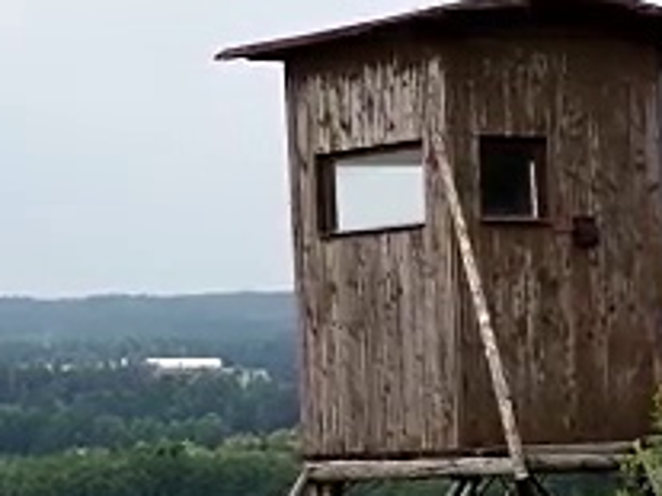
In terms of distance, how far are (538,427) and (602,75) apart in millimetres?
2391

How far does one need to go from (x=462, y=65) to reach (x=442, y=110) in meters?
0.33

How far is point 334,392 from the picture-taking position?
16.2 metres

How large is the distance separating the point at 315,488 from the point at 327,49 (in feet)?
9.55

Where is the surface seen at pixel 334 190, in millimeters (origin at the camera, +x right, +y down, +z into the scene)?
(24, -384, 16487)

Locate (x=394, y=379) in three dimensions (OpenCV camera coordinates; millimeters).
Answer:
(408, 840, 15725)

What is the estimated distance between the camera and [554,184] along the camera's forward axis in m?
15.7

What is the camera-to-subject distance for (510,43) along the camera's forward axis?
15.7m

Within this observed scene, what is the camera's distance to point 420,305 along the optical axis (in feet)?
51.1

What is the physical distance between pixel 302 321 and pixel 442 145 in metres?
1.90

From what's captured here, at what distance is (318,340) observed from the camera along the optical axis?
16401 mm

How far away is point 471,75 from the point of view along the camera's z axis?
15535 mm

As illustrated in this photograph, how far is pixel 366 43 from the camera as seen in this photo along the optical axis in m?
16.1

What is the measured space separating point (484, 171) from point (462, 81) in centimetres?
59

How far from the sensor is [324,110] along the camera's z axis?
16.4 meters

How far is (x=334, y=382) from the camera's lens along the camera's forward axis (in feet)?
53.2

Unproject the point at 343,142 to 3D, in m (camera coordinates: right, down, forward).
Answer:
(0.09, -0.70, 16.26)

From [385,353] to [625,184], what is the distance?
1.94 m
